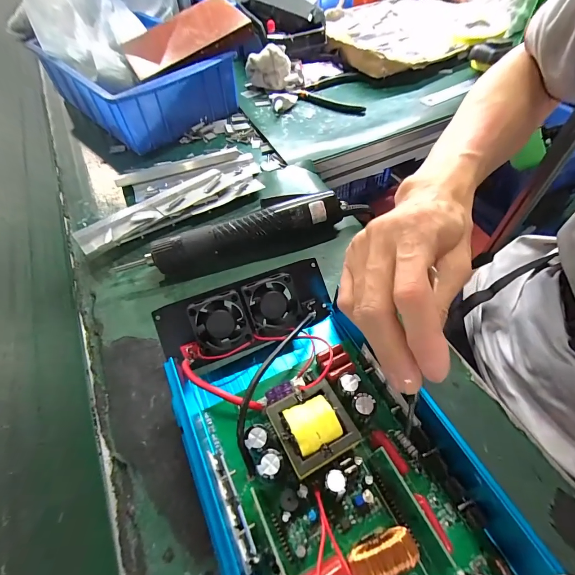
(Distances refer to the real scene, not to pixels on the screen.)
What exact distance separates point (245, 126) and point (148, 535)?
492mm

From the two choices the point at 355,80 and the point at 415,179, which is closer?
the point at 415,179

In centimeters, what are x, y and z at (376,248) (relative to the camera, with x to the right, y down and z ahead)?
(5.2, -2.3, 19.2)

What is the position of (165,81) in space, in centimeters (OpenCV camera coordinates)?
(-15.1, -25.4, 40.4)

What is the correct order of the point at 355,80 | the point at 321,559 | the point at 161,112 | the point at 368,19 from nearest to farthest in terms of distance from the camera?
the point at 321,559 < the point at 161,112 < the point at 355,80 < the point at 368,19

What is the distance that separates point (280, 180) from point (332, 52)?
13.12 inches

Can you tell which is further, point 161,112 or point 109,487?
point 161,112

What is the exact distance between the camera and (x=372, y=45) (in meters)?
0.60

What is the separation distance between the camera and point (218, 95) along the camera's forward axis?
1.582 ft

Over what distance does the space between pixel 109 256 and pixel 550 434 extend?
0.50m

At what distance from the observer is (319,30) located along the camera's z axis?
550 millimetres

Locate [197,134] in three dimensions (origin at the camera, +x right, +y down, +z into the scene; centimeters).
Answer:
(-13.1, -22.3, 47.5)

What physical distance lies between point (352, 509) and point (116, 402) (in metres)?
0.19

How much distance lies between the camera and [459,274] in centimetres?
19.3

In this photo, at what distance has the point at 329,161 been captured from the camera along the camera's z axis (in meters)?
0.45

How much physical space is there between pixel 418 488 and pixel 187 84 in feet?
1.64

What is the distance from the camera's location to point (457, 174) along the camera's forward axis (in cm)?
23.9

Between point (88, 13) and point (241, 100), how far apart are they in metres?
0.24

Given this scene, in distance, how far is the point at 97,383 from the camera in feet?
0.89

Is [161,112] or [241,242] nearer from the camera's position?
[241,242]

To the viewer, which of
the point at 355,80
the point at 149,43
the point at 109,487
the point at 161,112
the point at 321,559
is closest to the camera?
the point at 321,559

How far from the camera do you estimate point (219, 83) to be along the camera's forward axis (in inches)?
18.69

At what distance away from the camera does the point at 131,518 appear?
0.21m
